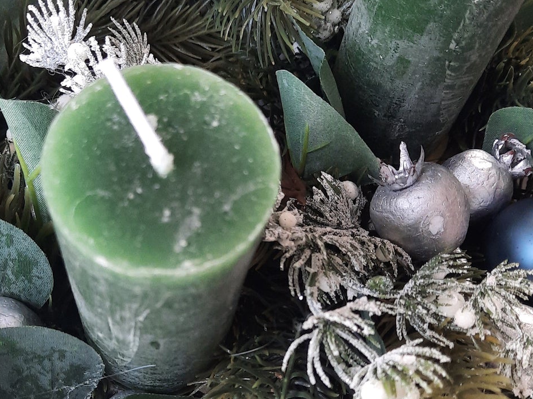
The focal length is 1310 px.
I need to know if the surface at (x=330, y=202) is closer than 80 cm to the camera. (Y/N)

Y

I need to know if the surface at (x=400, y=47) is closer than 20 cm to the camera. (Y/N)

N

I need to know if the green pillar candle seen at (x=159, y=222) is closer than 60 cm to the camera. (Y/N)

Y

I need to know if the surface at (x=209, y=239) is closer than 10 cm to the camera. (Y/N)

N

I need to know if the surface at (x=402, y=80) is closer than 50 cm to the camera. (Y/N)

Y

